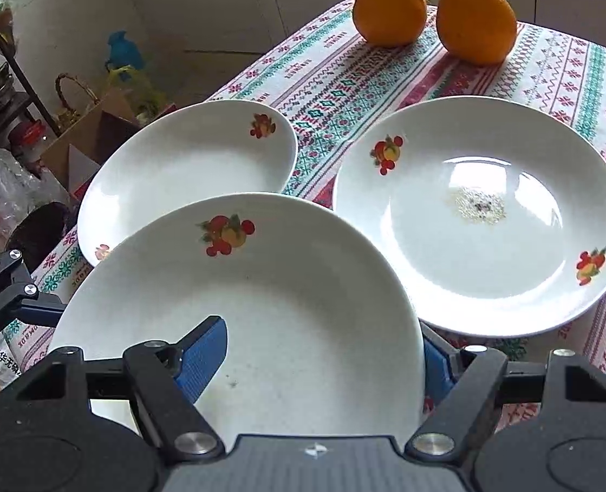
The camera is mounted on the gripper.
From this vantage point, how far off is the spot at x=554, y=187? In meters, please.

0.229 meters

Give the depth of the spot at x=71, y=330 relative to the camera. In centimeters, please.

16.2 centimeters

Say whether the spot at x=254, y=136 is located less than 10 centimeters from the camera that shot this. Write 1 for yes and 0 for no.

0

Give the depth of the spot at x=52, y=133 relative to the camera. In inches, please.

48.6 inches

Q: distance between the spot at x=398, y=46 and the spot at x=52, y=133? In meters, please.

1.343 meters

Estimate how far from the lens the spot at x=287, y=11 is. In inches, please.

47.1 inches

